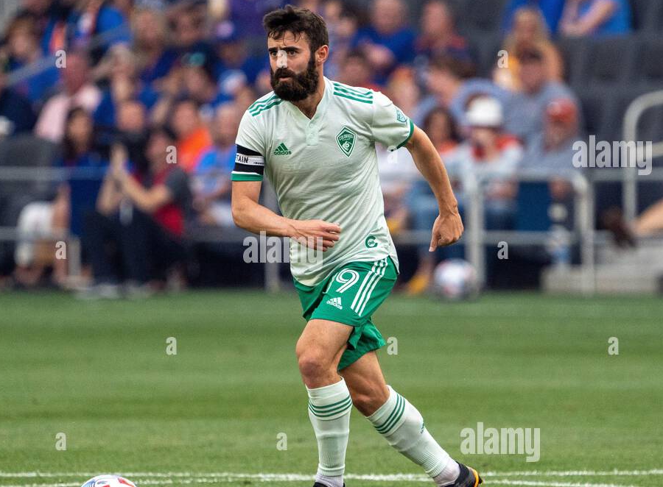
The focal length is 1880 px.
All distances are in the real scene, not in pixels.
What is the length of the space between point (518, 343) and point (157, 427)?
253 inches

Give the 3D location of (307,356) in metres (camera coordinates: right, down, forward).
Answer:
(-0.10, 0.49, 8.15)

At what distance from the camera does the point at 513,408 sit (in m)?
12.9

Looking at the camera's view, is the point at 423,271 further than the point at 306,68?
Yes

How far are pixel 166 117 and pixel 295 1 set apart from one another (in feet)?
8.19

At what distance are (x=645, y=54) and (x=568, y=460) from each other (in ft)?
47.9

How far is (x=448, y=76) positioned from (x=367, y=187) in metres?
15.1

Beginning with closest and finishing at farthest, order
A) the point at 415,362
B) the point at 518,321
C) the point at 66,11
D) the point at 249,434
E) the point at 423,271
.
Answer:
1. the point at 249,434
2. the point at 415,362
3. the point at 518,321
4. the point at 423,271
5. the point at 66,11

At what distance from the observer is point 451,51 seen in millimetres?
24564

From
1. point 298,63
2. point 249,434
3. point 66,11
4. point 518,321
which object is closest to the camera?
point 298,63

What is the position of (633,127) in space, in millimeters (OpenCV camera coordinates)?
(3700, -1422, 23172)

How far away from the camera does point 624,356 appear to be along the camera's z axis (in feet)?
53.8

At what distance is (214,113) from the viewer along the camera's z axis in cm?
2554

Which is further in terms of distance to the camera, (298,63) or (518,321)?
(518,321)

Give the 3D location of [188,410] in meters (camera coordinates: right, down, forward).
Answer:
(-1.00, 1.16, 13.00)

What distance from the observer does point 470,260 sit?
23.4 metres

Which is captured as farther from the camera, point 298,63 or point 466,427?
point 466,427

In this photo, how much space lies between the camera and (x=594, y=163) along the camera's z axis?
23.3 m

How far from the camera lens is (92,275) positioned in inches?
942

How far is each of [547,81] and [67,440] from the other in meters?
13.0

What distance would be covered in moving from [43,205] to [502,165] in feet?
20.4

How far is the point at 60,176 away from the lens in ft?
81.3

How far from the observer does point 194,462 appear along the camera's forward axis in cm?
1045
